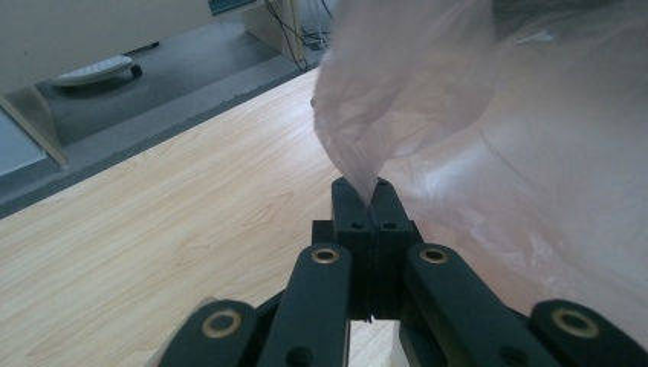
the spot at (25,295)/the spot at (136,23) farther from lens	spot at (136,23)
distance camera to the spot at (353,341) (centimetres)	25.1
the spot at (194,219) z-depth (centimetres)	34.3
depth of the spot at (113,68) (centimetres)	171.4
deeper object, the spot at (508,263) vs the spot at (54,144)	spot at (54,144)
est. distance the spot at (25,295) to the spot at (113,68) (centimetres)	178.0
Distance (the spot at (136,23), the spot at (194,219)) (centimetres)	127.5
